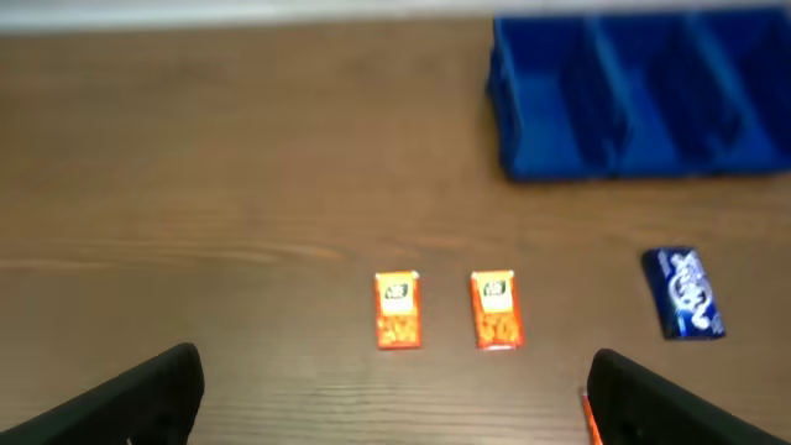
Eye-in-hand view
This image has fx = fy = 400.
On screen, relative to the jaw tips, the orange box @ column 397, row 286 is higher.
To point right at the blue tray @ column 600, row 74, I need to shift 180 mm to the right and 32 mm up.
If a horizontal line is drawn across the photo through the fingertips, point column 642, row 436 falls below it.
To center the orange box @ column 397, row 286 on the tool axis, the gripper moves 5 mm to the left and 130 mm down.
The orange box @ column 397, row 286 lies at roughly 348 mm from the camera.
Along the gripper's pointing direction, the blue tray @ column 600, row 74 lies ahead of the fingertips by 342 mm.
